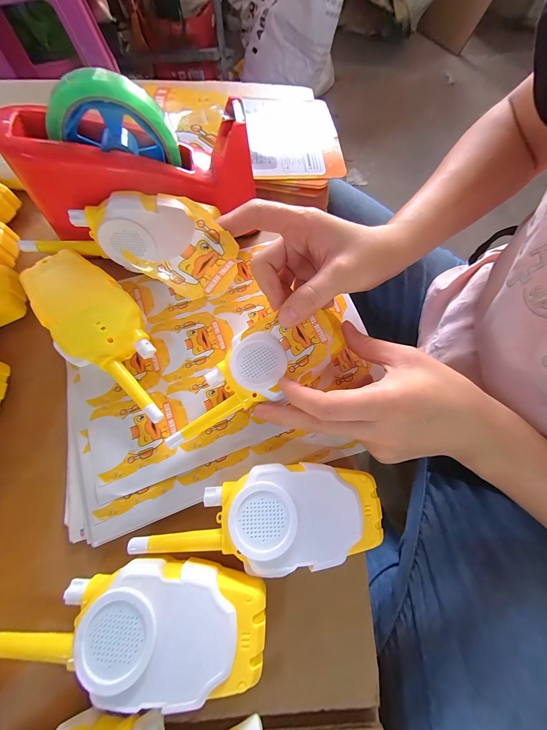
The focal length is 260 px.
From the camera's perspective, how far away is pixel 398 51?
48.89 inches

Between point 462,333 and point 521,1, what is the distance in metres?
2.08

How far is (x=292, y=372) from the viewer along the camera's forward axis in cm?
20.5

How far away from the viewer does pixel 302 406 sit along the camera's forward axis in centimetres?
17.8

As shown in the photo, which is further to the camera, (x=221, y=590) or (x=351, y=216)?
(x=351, y=216)

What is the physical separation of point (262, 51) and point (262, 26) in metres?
0.06

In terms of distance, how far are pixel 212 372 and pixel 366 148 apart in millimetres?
1227

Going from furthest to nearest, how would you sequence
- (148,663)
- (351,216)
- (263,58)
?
(263,58) > (351,216) > (148,663)

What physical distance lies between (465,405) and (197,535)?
19.8 centimetres

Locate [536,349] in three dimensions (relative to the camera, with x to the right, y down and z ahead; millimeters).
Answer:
(196, -11, 197)

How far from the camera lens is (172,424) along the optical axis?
0.716 ft

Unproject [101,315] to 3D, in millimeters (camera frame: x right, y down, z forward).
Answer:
(-137, -39, 210)

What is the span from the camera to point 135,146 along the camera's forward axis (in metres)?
0.23

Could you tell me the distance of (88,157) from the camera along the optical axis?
20.9 centimetres

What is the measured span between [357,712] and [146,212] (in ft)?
1.26

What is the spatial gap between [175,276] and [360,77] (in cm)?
158.5

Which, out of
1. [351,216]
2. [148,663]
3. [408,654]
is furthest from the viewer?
[351,216]

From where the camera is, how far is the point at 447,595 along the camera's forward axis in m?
0.23

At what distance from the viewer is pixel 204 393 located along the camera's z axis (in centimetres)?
22.7

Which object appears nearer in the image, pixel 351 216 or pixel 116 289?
pixel 116 289

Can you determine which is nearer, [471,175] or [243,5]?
[471,175]

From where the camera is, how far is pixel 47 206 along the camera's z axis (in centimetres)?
23.2

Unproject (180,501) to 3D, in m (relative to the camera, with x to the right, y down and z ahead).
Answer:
(-0.070, 0.102, 0.198)
